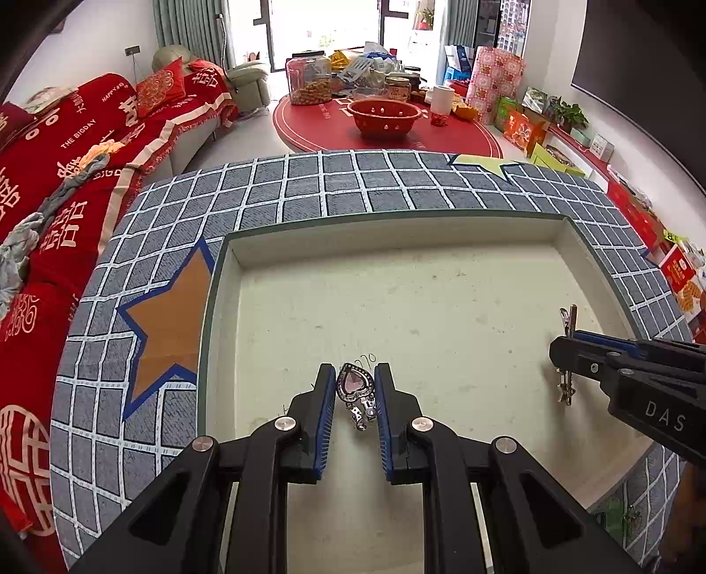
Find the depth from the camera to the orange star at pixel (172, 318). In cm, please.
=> Roughly 16.8 centimeters.
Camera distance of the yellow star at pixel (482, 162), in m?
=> The depth is 0.300 meters.
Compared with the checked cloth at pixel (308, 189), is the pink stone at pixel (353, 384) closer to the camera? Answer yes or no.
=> Yes
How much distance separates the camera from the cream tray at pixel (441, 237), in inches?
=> Approximately 7.5 inches.
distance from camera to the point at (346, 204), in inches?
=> I'd say 9.2 inches.
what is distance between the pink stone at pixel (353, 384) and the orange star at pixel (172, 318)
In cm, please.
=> My estimate is 14.2 centimeters.
